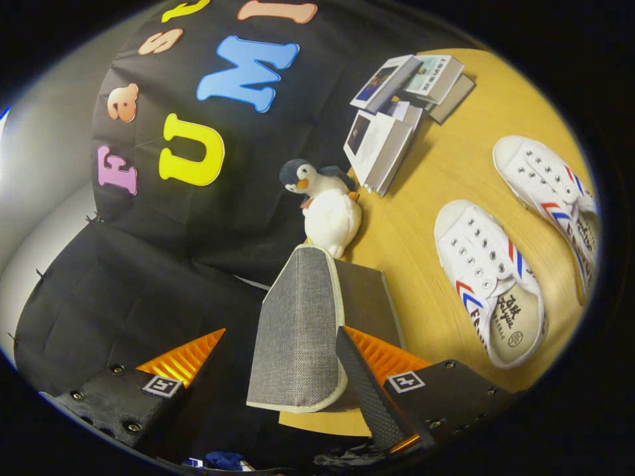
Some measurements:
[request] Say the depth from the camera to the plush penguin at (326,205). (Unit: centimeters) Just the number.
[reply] 51.7
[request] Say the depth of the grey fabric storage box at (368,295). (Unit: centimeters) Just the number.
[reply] 31.8
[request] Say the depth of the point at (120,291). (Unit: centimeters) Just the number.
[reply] 66.5
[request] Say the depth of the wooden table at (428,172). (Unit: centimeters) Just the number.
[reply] 36.0
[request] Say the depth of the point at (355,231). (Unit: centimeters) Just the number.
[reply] 50.6
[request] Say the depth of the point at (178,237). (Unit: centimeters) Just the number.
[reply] 100.2
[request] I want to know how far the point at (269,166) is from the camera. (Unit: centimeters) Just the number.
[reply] 78.9
